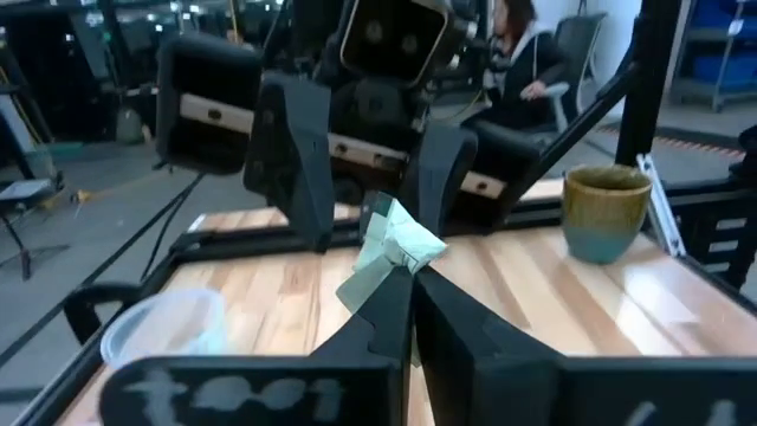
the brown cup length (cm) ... 13.2
